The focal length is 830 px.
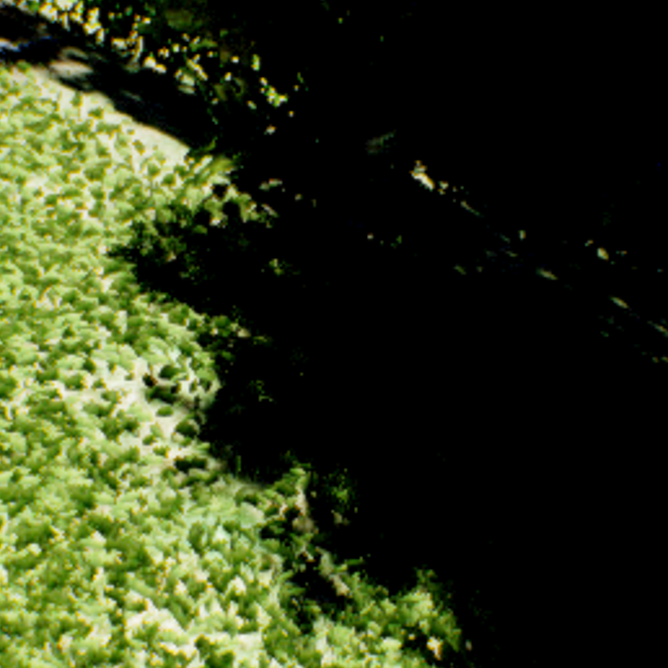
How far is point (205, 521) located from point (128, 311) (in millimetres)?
1651

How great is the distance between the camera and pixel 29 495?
3352 millimetres

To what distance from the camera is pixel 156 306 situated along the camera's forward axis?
509cm

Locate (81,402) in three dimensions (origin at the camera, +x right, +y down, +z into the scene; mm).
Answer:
(-1256, 346, 4050)

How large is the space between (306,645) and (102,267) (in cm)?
295

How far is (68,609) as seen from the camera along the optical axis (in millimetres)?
2934

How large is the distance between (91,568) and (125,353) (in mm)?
1563

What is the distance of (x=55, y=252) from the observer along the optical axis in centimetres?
506

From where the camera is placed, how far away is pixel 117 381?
4.30 m

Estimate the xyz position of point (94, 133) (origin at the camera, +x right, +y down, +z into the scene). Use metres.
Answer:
(-2.06, -1.70, 7.08)

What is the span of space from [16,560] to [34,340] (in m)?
1.57

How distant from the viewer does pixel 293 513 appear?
3.82 m

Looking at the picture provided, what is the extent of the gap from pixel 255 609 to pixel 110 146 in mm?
4956

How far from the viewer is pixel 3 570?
3051mm

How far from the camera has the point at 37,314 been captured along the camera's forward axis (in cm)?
445

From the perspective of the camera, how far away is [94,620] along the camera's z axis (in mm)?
2942

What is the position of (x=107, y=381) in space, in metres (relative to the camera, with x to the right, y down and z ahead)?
(-1.19, 0.26, 4.27)
